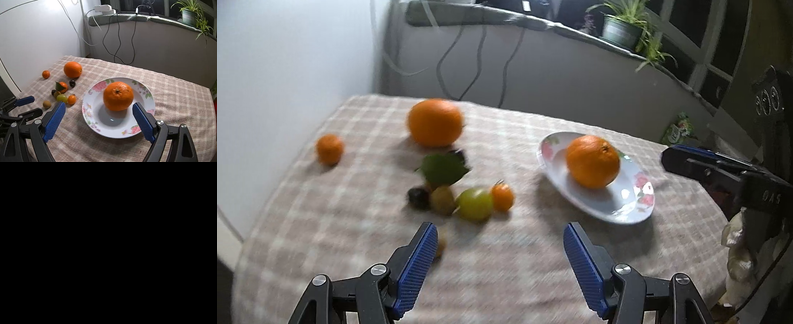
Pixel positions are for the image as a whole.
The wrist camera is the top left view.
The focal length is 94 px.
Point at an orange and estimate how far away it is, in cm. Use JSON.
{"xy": [118, 95], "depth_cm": 19.4}
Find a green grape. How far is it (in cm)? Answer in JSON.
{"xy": [62, 97], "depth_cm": 26.0}
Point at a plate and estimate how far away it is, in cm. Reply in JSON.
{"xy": [147, 101], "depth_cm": 20.7}
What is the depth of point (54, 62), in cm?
51.8
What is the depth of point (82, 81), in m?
0.34
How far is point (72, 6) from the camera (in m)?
0.49
